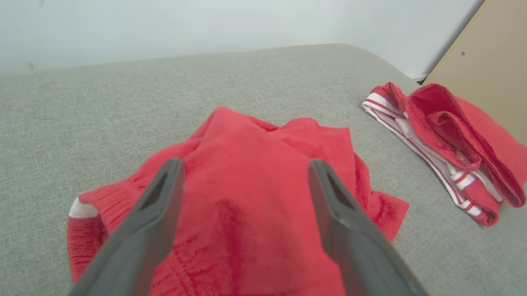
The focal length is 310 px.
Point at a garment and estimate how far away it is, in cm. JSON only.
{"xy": [482, 163], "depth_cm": 29.8}
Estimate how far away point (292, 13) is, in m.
0.616
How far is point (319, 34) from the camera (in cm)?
70.1
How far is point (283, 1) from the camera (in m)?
0.585
